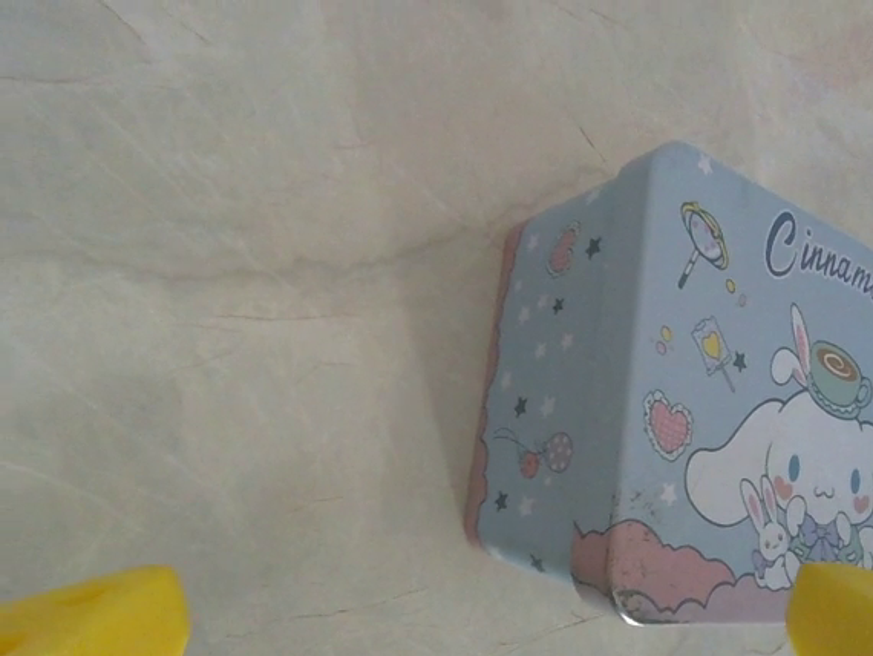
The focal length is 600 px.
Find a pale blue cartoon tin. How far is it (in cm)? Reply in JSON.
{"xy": [716, 413], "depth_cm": 16.5}
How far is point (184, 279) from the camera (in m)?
0.17
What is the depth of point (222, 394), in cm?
17.1
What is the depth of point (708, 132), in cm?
29.0
